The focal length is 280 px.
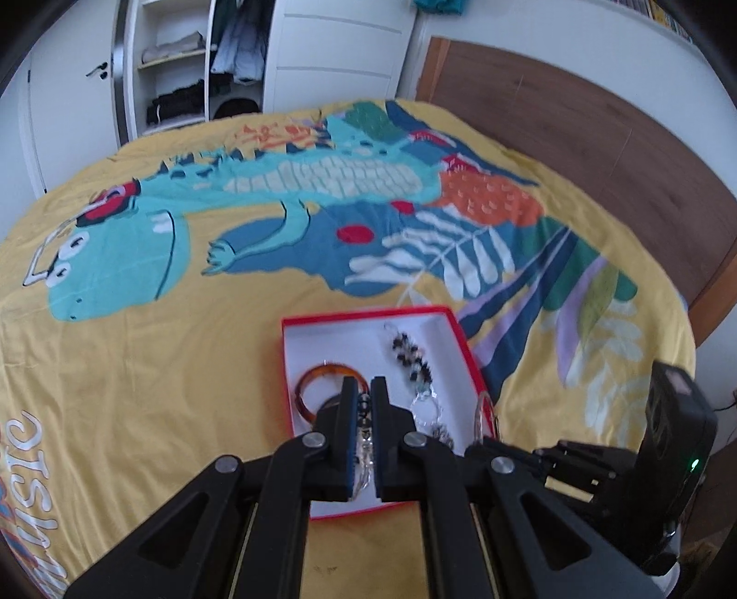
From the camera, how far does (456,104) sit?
0.96m

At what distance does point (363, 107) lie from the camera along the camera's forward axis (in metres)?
0.81

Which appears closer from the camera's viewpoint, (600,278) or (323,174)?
(600,278)

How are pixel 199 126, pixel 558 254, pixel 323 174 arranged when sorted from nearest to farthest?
1. pixel 558 254
2. pixel 323 174
3. pixel 199 126

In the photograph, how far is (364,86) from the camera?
1.16m

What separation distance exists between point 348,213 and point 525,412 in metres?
0.42

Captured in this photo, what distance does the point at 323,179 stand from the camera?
549mm

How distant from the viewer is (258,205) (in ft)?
1.51

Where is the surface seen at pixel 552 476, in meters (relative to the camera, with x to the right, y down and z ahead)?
(0.130, 0.115, 0.139)

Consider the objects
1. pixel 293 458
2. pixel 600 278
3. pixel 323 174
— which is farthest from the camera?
pixel 323 174

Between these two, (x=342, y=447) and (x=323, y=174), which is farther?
(x=323, y=174)

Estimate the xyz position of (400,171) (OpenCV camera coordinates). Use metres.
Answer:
(0.086, -0.345, 0.637)

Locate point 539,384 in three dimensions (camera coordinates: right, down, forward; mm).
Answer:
(235, 100, 321)

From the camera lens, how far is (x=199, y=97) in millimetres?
918

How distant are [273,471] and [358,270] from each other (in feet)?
1.15

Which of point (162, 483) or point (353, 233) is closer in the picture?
point (162, 483)

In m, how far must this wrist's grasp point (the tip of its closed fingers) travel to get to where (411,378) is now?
0.19

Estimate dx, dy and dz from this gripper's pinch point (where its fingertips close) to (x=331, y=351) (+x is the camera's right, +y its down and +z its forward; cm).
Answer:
(-3.8, 1.1, 18.6)

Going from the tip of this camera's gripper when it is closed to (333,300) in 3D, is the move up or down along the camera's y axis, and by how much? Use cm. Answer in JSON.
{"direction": "up", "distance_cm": 4.7}

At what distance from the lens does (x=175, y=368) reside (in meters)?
0.26

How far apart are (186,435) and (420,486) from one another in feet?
0.88

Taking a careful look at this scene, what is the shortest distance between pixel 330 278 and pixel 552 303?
0.38 meters

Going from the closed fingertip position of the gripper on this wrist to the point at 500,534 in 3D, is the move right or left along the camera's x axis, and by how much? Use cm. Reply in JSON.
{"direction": "right", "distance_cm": 3.4}

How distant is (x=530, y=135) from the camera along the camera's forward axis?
0.72 meters

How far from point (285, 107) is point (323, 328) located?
1.32 metres

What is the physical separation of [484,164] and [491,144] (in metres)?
0.17

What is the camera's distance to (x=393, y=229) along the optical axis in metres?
0.47
